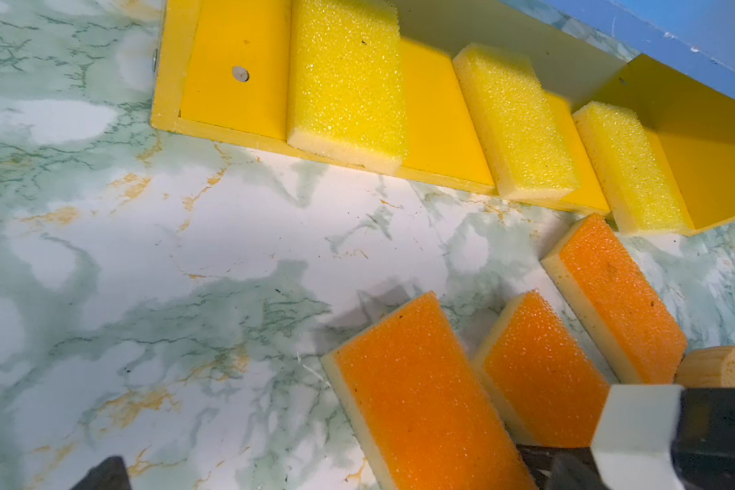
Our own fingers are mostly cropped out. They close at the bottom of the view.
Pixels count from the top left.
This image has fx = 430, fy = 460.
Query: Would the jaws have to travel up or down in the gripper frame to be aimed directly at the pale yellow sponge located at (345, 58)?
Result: Up
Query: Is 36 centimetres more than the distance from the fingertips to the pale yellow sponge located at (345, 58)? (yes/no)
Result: Yes
